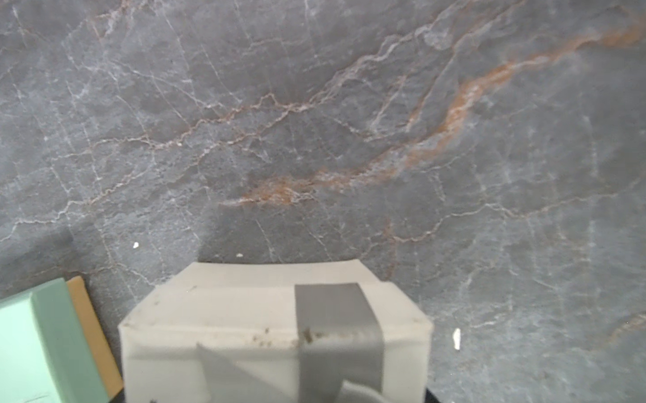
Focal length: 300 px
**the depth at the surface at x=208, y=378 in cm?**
6.3

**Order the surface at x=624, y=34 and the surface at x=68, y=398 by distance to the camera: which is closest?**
surface at x=68, y=398

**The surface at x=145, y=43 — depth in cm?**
11.4

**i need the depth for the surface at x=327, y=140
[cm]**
12.4

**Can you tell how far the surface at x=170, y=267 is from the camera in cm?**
12.3

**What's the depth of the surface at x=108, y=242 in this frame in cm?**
11.9

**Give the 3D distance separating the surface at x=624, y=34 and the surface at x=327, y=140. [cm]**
11.1

